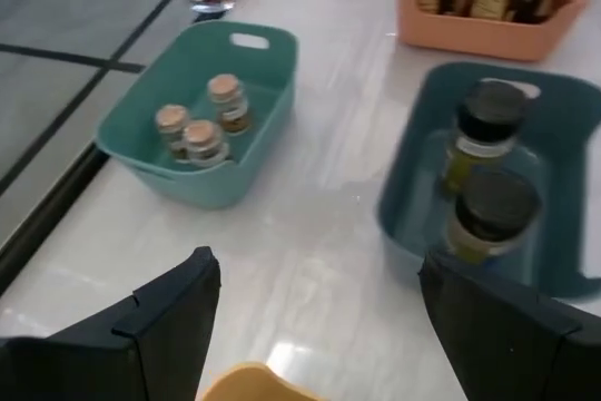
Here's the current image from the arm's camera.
1. How far should the jaws open to grab the yellow-lidded spice jar at (227, 94)? Answer in cm.
The true width of the yellow-lidded spice jar at (227, 94) is 3.4 cm.
2. Check the length of the yellow-lidded spice jar at (227, 94). Answer in cm.
At full length, the yellow-lidded spice jar at (227, 94) measures close to 6.4 cm.
3. Distance between the dark spice jar at (499, 205) and the yellow-lidded spice jar at (227, 94) please
Answer in cm.
The actual distance between the dark spice jar at (499, 205) and the yellow-lidded spice jar at (227, 94) is close to 26.7 cm.
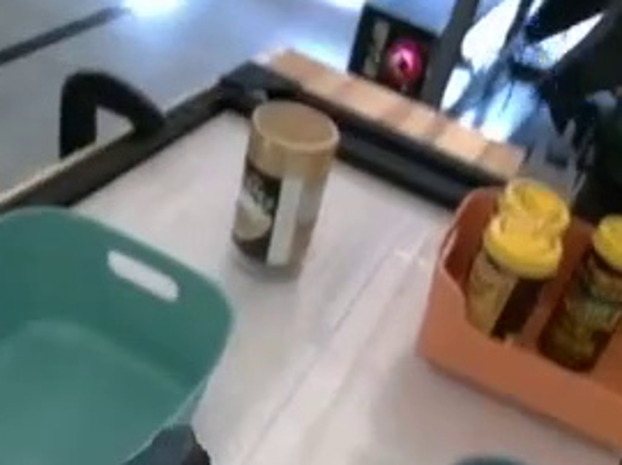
4. How far should the jaws open to grab the yellow-lidded jar at (517, 258)? Answer in cm.
The true width of the yellow-lidded jar at (517, 258) is 4.3 cm.
5. Check the length of the yellow-lidded jar at (517, 258). Answer in cm.
At full length, the yellow-lidded jar at (517, 258) measures close to 7.7 cm.
